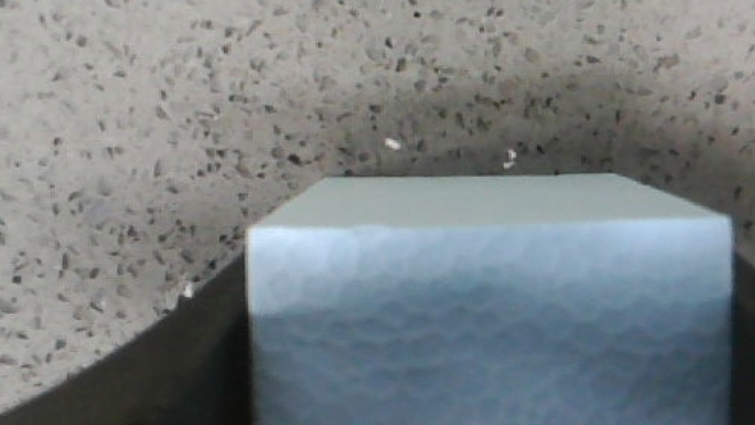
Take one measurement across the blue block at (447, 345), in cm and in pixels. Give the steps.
Actual size ≈ 5.8 cm
Edges: (253, 345), (729, 345)
Apparent size = 729 - 253 = 476 px
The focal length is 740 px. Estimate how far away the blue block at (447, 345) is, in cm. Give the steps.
Depth = focal length × actual size / apparent size = 740 × 5.8 / 476 = 9.0 cm
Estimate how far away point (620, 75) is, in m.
0.154
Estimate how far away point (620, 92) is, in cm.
15.4
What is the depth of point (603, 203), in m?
0.109
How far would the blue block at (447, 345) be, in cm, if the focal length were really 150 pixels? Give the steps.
Depth = focal length × actual size / apparent size = 150 × 5.8 / 476 = 1.8 cm
